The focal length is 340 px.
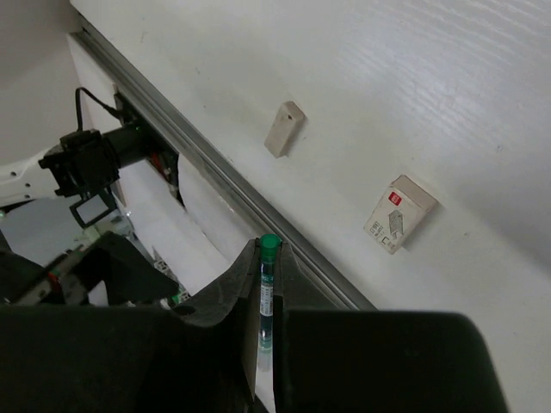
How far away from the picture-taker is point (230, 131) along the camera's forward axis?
378 mm

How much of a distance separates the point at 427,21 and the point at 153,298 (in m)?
0.276

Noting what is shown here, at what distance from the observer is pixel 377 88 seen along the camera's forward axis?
0.218m

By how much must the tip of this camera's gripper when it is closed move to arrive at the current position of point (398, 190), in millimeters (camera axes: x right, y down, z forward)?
(83, -28, 76)

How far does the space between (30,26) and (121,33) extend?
0.876 feet

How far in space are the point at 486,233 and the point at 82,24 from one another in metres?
0.743

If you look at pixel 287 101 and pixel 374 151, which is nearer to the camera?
pixel 374 151

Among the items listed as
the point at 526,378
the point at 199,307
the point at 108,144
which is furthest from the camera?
the point at 108,144

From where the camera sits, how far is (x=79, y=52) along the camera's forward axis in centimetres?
64.3

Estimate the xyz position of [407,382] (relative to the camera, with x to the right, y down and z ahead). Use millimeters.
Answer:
(11, 16, 30)

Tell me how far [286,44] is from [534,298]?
24.2 cm

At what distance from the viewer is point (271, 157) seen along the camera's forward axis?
1.121ft

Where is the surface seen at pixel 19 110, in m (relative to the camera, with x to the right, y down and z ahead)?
(-0.540, -0.191, 0.684)

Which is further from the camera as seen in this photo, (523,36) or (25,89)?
(25,89)

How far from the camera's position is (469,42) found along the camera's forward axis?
0.553ft

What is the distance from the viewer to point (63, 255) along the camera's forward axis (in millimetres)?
268

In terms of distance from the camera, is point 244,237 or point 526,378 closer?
point 526,378

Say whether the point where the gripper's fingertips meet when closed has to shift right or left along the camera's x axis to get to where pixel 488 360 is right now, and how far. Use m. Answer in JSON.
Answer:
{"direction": "right", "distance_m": 0.025}

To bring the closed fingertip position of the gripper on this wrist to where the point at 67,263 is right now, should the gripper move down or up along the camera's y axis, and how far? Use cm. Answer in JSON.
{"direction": "down", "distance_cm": 2.8}

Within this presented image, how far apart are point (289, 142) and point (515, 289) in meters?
0.200

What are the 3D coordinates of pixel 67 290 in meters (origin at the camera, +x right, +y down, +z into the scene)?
(-0.171, 0.068, 0.265)

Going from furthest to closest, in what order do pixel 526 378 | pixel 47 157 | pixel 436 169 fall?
pixel 47 157
pixel 526 378
pixel 436 169

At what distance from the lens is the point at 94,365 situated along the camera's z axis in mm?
31

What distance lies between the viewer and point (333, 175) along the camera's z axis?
286mm

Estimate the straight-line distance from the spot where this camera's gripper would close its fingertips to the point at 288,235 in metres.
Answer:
0.242

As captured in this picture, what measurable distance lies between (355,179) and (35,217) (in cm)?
247.9

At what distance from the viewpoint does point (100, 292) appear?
1.045ft
